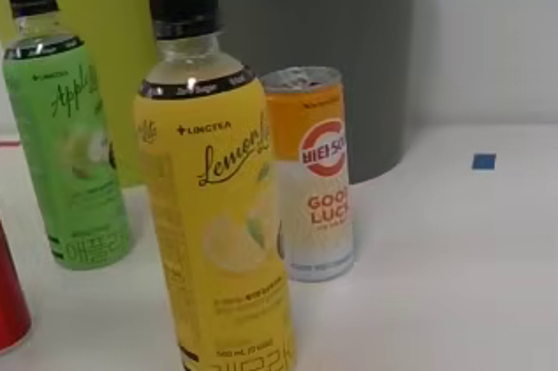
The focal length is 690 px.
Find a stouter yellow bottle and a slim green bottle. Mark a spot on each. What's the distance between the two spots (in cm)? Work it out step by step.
Stouter yellow bottle: pixel (217, 201), depth ≈ 31.6 cm
Slim green bottle: pixel (64, 129), depth ≈ 47.6 cm
Offset across the image ≈ 12.5 cm
Depth offset = 47.6 - 31.6 = 16.0 cm
Straight-line distance = √(offset across the image² + depth offset²) = √(12.5² + 16.0²) = 20.3 cm
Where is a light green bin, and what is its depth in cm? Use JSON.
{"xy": [92, 7], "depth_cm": 58.2}
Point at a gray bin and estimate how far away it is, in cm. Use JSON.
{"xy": [321, 14], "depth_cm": 53.2}
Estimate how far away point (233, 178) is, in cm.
31.4
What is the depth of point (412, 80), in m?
0.712
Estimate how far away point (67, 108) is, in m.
0.472
